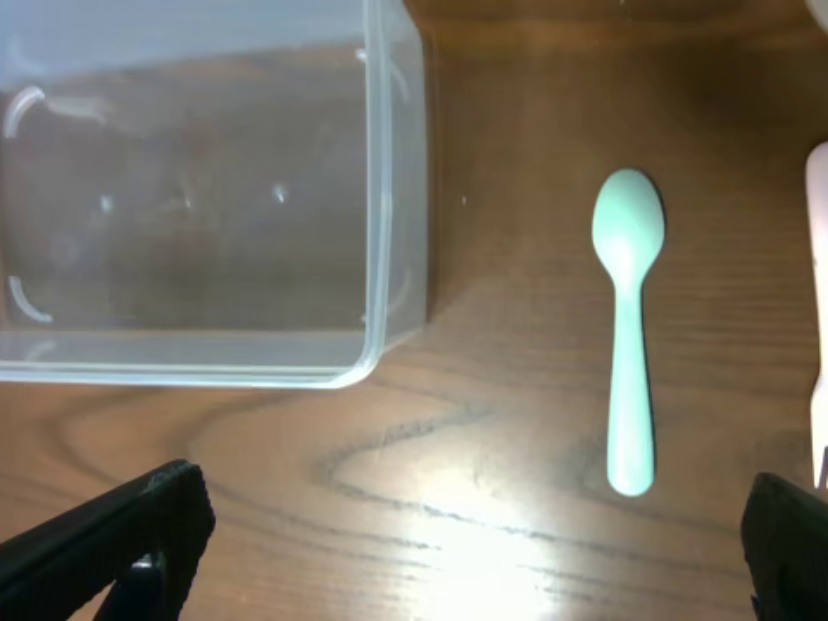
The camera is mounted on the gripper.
<question>How far across, left or right, is the teal spoon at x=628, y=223 from the jaws? In mm, please.</question>
<answer>right: 75 mm</answer>
<question>Compute the x-y correction (gripper frame, no approach) needed to point the gripper at the container at x=175, y=140. In mm, please.</question>
<answer>left: 174 mm, then up: 25 mm</answer>
<question>How far should the end effector advance along its axis to be level with the container at x=175, y=140? In mm, please.</question>
<answer>around 265 mm</answer>
